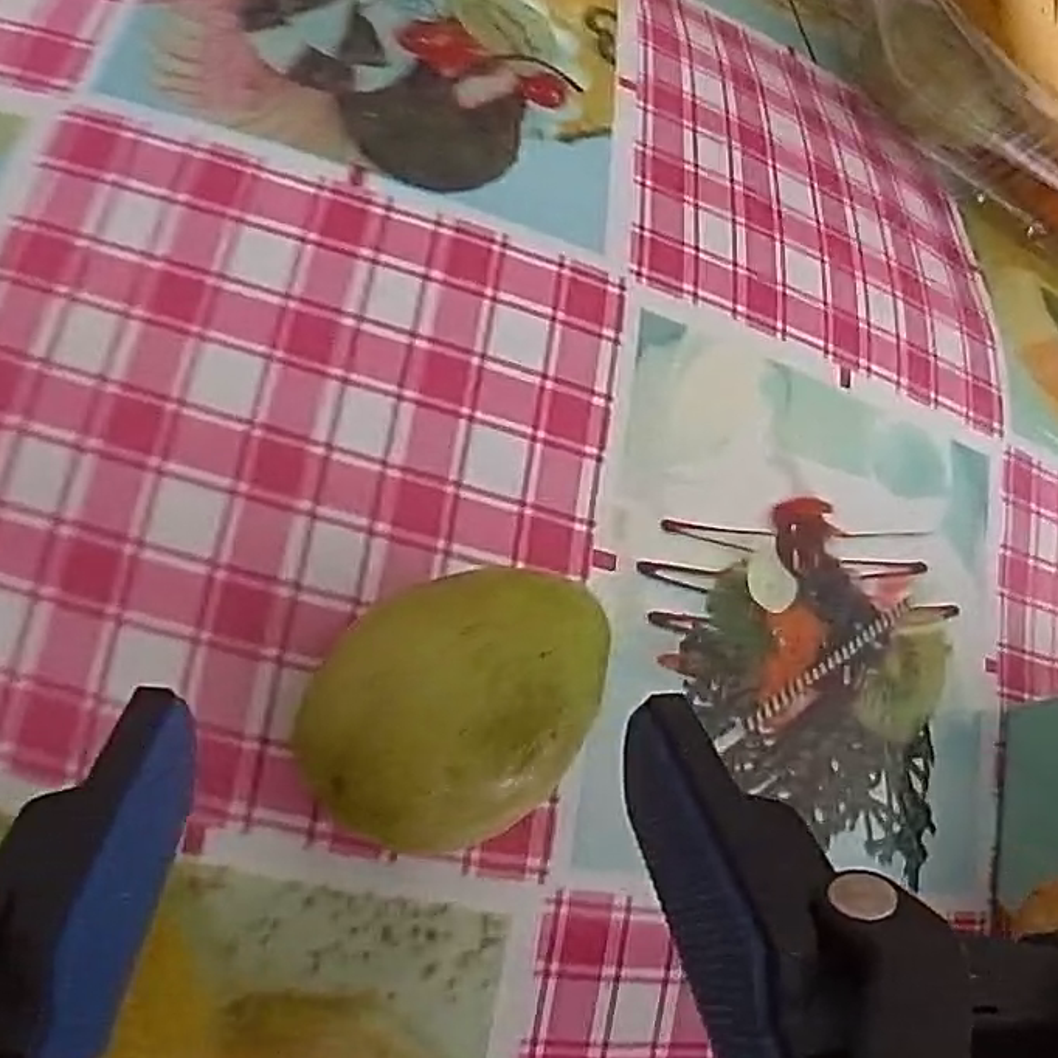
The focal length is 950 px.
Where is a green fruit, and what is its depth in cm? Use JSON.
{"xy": [449, 711], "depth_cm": 12.3}
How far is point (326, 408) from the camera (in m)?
0.171
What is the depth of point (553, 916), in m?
0.151
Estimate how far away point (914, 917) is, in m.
0.069
